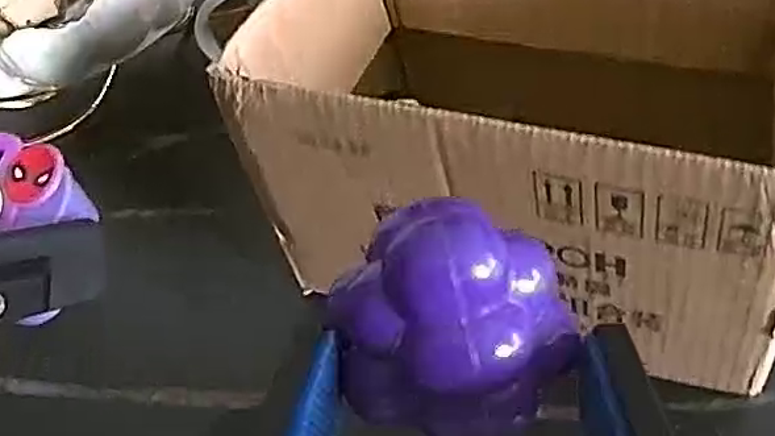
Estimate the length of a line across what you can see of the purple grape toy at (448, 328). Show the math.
Real size: about 3.3 cm
Edge pixels: (357, 267), (541, 390)
Size in pixels = sqrt((541 - 357)^2 + (390 - 267)^2) = 221 px
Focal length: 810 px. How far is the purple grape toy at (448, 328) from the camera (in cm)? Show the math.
Distance = focal length * real size / size in pixels = 810 * 3.3 / 221 = 12.1 cm
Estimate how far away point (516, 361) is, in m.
0.113
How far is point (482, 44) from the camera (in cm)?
42.4
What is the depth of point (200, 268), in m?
0.436
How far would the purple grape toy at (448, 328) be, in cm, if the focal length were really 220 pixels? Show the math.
Distance = focal length * real size / size in pixels = 220 * 3.3 / 221 = 3.3 cm
